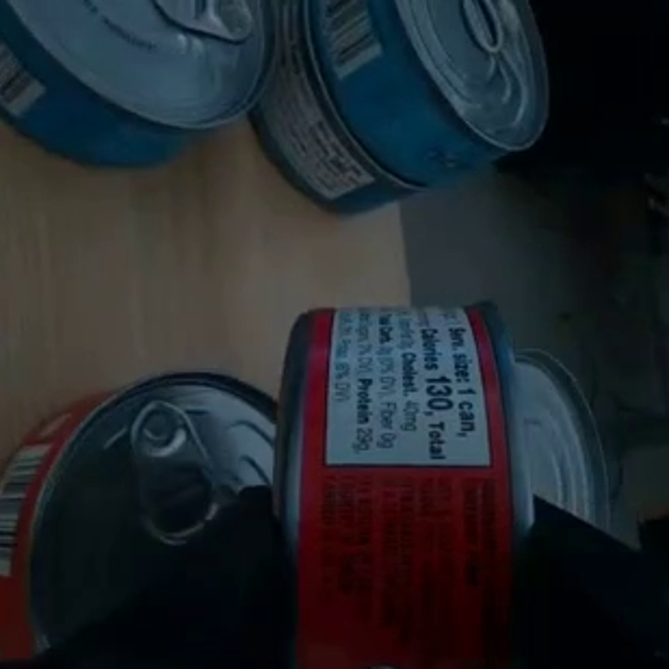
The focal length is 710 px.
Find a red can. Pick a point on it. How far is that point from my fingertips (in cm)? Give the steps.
Where the fingertips would meet: at (379, 510), depth ≈ 10.9 cm
Red can: at (401, 483), depth ≈ 8.7 cm
Forward = object depth - fingertip depth = 8.7 - 10.9 = -2.2 cm
Right of the fingertips ≈ 0.1 cm
Down from the fingertips ≈ -0.7 cm
Distance = √(forward² + right² + down²) = √((-2.2)² + 0.1² + (-0.7)²) = 2.3 cm
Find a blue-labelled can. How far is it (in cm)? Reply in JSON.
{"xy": [434, 68], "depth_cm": 20.1}
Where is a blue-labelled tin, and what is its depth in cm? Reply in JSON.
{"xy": [113, 76], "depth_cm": 16.4}
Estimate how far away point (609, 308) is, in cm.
260.5
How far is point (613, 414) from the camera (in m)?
2.499
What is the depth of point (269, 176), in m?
0.240
